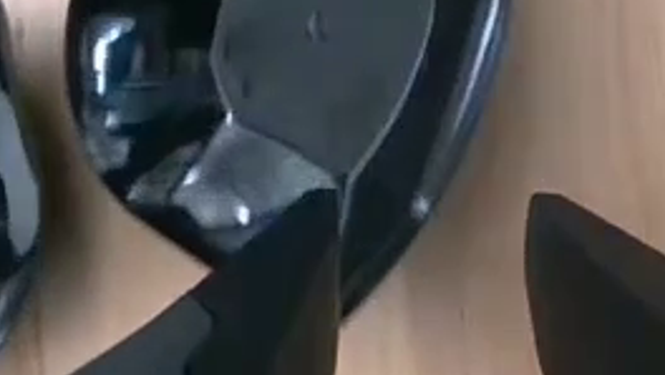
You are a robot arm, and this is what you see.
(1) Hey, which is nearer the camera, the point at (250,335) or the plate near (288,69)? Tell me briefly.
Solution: That's the point at (250,335).
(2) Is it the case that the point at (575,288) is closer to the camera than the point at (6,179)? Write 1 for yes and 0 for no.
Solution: 1
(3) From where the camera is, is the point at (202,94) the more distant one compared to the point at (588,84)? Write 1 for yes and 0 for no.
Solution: 1
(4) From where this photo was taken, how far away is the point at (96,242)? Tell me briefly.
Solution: Its depth is about 190 mm.
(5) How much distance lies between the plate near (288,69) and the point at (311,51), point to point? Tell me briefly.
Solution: Roughly 6 mm in a straight line.
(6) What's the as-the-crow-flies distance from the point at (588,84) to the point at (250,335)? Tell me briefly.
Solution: About 89 mm, straight-line.
